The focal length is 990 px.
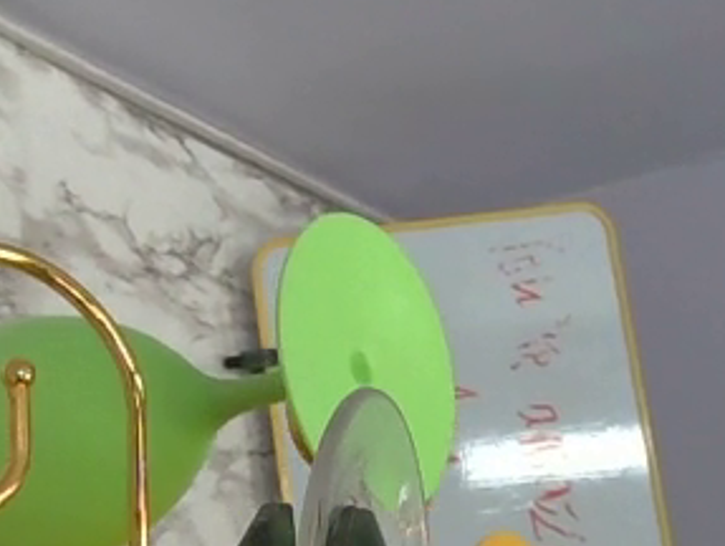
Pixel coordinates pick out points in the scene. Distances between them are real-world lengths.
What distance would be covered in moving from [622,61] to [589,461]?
294 mm

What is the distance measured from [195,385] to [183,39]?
461 mm

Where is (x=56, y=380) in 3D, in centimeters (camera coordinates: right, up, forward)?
(-8.4, -3.0, 27.1)

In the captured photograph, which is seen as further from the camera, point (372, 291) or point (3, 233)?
point (3, 233)

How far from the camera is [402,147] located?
86.6 centimetres

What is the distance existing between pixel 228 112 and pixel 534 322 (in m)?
0.28

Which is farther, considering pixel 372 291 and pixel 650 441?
pixel 650 441

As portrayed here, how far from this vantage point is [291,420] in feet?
0.70

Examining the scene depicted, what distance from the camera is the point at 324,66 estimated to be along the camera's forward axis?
0.73 metres

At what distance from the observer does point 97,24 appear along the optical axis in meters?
0.67

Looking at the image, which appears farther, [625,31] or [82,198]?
[625,31]

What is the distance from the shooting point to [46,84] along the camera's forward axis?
650 millimetres

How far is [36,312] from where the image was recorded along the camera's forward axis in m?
0.59

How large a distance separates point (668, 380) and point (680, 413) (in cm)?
3.2

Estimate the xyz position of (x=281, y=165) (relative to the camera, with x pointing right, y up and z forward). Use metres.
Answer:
(-0.067, 0.088, 0.846)

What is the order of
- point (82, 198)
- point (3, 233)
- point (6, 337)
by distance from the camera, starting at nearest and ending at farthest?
point (6, 337)
point (3, 233)
point (82, 198)

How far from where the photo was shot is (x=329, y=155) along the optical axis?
34.18 inches

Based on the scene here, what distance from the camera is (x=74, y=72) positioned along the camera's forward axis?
675 mm

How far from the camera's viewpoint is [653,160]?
0.92 metres

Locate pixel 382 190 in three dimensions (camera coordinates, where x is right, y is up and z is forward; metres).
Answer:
(0.019, 0.075, 0.946)

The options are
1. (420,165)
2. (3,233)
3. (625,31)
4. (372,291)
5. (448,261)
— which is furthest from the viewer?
(420,165)

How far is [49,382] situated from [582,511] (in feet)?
1.74

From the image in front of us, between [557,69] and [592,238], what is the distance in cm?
12.9
